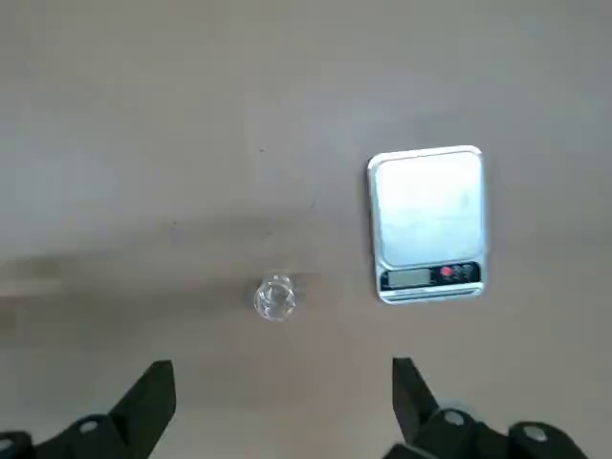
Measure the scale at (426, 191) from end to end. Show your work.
Real span: about 20.6 cm
Endpoints: (424, 149), (435, 299)
Apparent span = sqrt((435 - 424)^2 + (299 - 149)^2) = 150 px
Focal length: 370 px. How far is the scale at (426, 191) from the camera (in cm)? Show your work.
Depth = focal length * real span / apparent span = 370 * 20.6 / 150 = 50.8 cm
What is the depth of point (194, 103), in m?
0.487
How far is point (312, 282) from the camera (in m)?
0.523
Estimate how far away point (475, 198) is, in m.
0.473
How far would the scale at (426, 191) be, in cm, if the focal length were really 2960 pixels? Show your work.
Depth = focal length * real span / apparent span = 2960 * 20.6 / 150 = 406.5 cm
